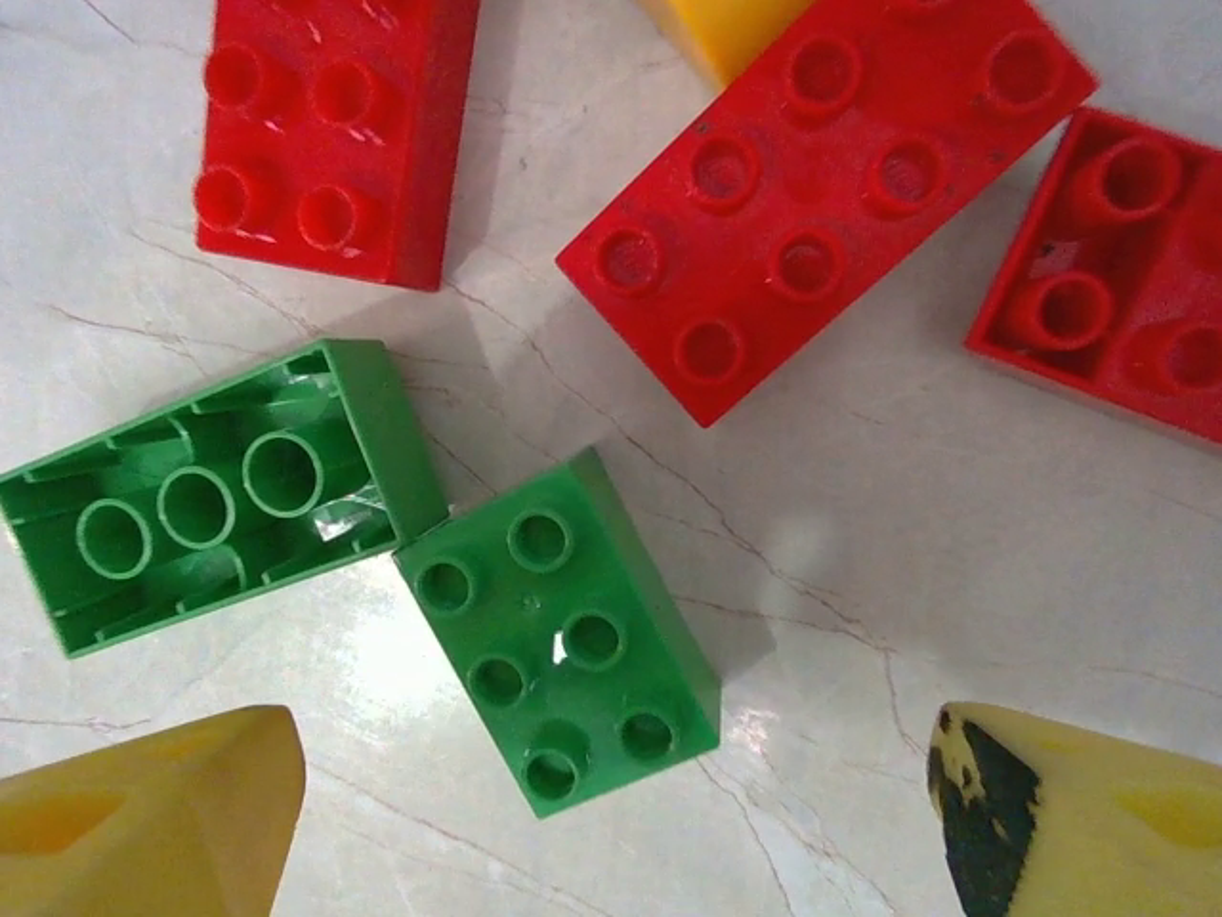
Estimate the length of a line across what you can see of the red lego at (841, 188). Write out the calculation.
Actual span ≈ 3.1 cm
Endpoints: (742, 76), (901, 256)
Span in pixels = sqrt((901 - 742)^2 + (256 - 76)^2) = 240 px
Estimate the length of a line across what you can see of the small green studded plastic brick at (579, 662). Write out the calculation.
Actual span ≈ 4.6 cm
Endpoints: (493, 501), (640, 777)
Span in pixels = sqrt((640 - 493)^2 + (777 - 501)^2) = 313 px
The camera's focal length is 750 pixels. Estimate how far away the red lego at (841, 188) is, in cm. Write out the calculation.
Depth = focal length * actual span / span in pixels = 750 * 3.1 / 240 = 9.7 cm
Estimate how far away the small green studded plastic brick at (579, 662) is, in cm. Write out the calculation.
Depth = focal length * actual span / span in pixels = 750 * 4.6 / 313 = 11.0 cm
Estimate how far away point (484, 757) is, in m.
0.136
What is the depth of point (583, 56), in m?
0.114
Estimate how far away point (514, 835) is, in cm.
13.7
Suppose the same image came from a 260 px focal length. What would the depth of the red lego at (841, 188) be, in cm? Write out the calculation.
Depth = focal length * actual span / span in pixels = 260 * 3.1 / 240 = 3.4 cm
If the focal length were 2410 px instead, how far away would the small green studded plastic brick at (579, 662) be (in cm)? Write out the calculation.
Depth = focal length * actual span / span in pixels = 2410 * 4.6 / 313 = 35.4 cm
